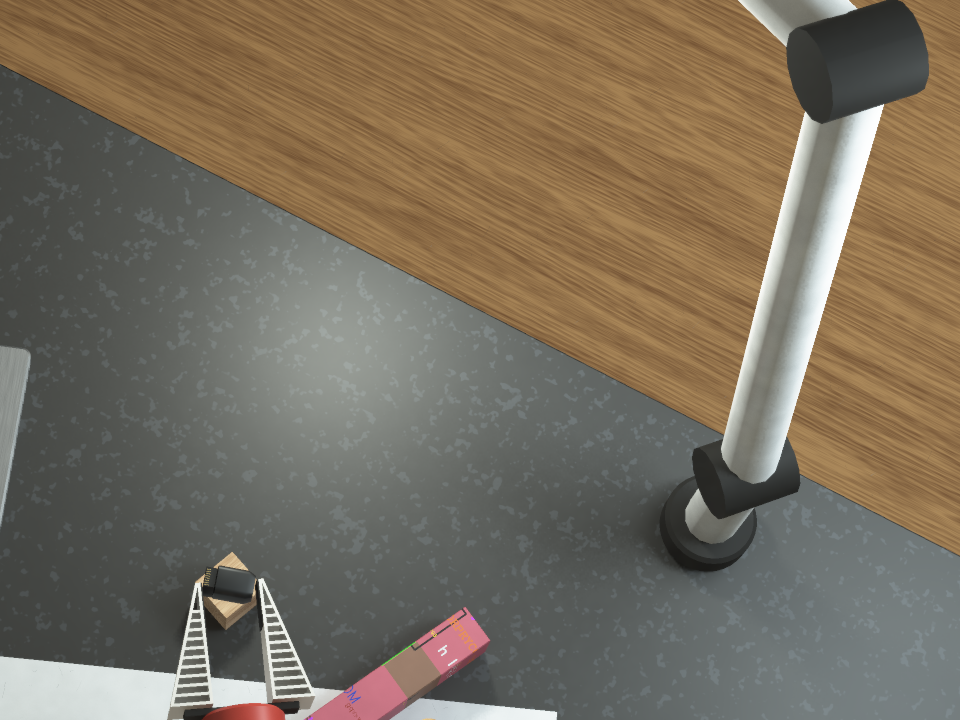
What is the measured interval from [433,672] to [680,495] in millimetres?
292

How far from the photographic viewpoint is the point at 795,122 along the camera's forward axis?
3369mm

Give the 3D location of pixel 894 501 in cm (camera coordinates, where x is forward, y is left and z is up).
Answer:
(318.5, -55.6, -19.0)

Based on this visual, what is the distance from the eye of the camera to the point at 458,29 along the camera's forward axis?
3.36 metres

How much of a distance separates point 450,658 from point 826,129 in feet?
2.32

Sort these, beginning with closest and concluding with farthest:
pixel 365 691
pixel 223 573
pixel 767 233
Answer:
pixel 223 573, pixel 365 691, pixel 767 233

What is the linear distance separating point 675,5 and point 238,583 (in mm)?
1702

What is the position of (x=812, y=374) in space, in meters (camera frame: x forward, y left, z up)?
(3.236, -0.453, -0.020)

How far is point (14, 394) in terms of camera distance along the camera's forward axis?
7.224 ft

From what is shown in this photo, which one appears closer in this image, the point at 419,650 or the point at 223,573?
the point at 223,573

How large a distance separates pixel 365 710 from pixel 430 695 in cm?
8.1

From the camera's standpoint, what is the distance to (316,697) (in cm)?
214.8

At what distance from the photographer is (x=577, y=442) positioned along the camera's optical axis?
226.3 cm

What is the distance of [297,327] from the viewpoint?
7.451 ft

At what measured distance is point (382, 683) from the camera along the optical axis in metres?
2.11

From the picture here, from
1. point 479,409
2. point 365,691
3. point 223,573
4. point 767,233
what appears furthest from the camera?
point 767,233

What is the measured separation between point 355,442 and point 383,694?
25.6 cm

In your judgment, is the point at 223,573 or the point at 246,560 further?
the point at 246,560

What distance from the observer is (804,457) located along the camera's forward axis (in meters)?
3.19

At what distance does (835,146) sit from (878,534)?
28.05 inches

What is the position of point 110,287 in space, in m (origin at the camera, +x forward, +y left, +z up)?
(2.263, 0.352, 0.069)

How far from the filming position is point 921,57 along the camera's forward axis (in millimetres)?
1578

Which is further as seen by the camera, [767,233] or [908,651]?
[767,233]
